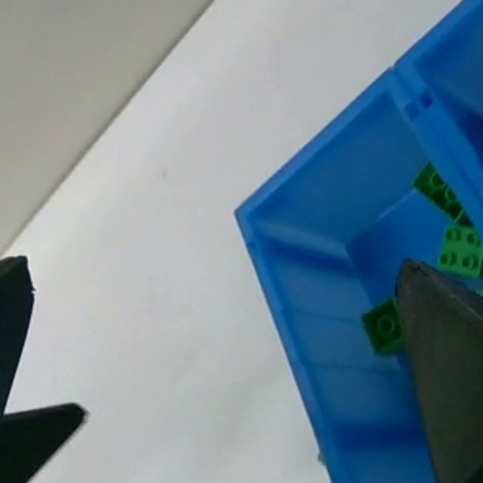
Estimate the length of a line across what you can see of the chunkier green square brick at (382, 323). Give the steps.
Actual size ~ 3.4 cm
Opposite edges: (376, 305), (394, 353)
Size in the image = sqrt((394 - 376)**2 + (353 - 305)**2) = 51 px
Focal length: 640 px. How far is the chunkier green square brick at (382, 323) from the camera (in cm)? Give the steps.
Depth = focal length * actual size / size in the image = 640 * 3.4 / 51 = 42.7 cm
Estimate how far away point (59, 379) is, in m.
0.778
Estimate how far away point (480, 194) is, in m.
0.327
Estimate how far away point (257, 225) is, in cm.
44.9
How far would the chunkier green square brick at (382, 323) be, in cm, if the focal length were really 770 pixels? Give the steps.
Depth = focal length * actual size / size in the image = 770 * 3.4 / 51 = 51.3 cm
